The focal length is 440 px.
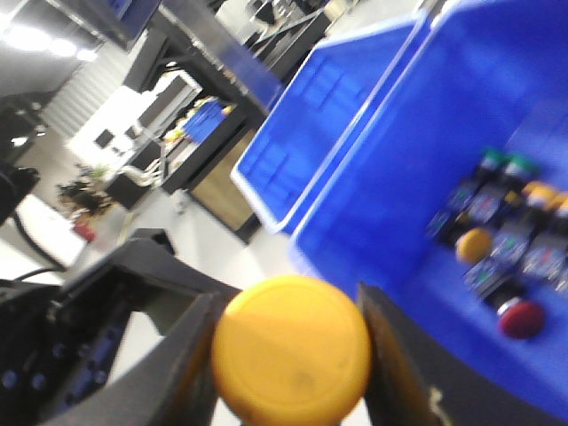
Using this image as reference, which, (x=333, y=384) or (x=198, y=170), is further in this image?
(x=198, y=170)

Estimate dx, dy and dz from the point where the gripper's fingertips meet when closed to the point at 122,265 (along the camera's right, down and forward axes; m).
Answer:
(-0.075, -0.003, 0.083)

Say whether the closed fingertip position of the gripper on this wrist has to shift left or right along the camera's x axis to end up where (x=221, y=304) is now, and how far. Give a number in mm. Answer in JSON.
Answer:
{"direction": "left", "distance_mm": 18}

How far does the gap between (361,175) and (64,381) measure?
380 millimetres

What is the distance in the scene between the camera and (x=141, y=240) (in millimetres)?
217

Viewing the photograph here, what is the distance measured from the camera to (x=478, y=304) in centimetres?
44.4

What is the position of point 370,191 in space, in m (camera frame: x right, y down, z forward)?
(0.103, -0.013, 0.502)

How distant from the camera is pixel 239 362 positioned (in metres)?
0.093

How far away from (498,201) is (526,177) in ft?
0.125

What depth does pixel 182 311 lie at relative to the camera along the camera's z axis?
18.7 centimetres

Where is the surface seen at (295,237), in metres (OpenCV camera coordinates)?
(0.016, 0.039, 0.488)

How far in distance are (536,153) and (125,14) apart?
663 millimetres

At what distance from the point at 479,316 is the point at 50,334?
1.289ft

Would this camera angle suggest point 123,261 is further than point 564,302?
No

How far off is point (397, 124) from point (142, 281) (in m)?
0.373

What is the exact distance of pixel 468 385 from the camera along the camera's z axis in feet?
0.231

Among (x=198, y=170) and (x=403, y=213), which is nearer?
(x=403, y=213)

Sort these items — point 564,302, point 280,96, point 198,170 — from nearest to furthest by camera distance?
point 564,302, point 280,96, point 198,170

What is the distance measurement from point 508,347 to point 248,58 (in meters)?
0.716

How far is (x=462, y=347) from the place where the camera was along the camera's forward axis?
1.425 ft

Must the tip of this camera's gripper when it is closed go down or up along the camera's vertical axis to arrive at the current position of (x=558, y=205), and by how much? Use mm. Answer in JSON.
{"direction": "up", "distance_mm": 30}

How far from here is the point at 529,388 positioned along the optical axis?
36.4 cm

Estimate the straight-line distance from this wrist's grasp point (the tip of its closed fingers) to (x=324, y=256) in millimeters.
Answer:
389

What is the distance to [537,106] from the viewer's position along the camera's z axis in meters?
0.519

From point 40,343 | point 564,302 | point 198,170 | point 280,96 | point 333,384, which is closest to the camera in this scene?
point 333,384

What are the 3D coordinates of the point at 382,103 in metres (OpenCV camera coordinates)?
(0.112, -0.110, 0.487)

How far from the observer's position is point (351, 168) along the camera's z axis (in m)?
0.489
